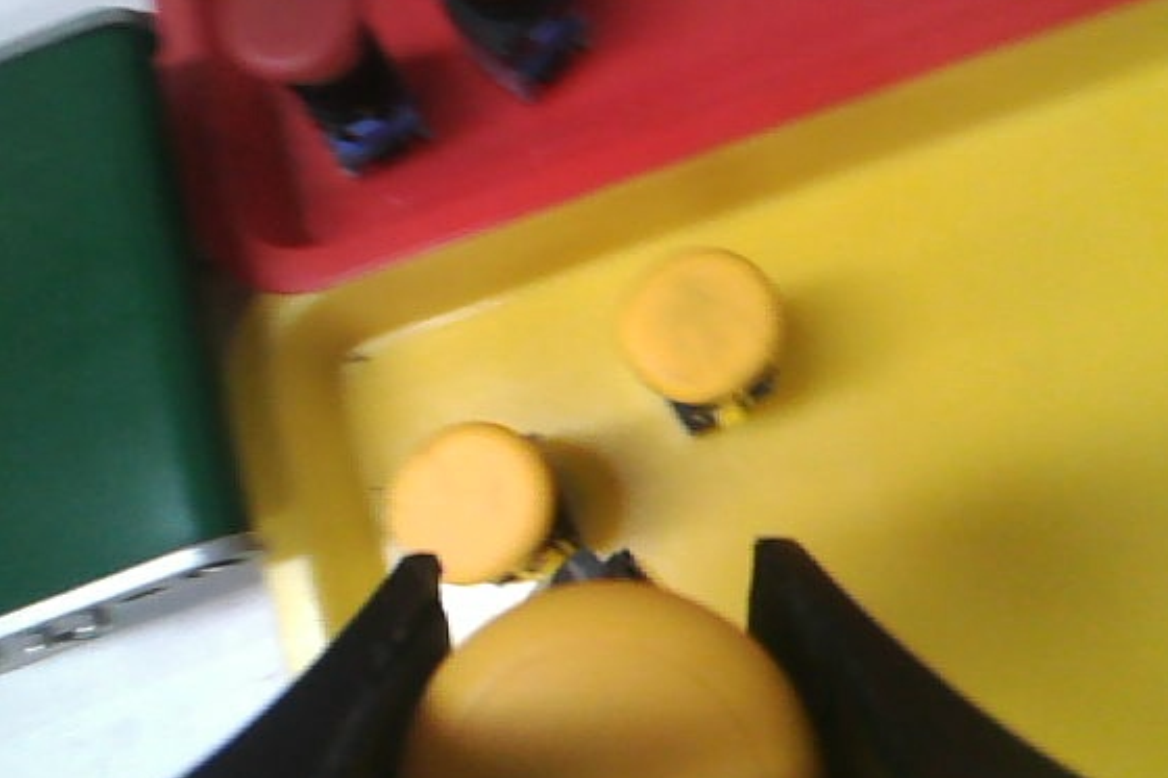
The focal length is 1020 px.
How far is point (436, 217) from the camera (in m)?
0.301
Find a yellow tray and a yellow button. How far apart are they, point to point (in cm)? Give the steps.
Yellow tray: pixel (1012, 416), depth ≈ 30.1 cm
Yellow button: pixel (612, 726), depth ≈ 8.6 cm
Gap in the image plane ≈ 12.2 cm
Depth gap = 30.1 - 8.6 = 21.5 cm
Total distance = √(gap in the image plane² + depth gap²) = √(12.2² + 21.5²) = 24.7 cm
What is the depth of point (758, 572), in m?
0.110
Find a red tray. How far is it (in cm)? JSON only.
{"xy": [808, 19], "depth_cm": 33.5}
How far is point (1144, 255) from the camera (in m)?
0.306
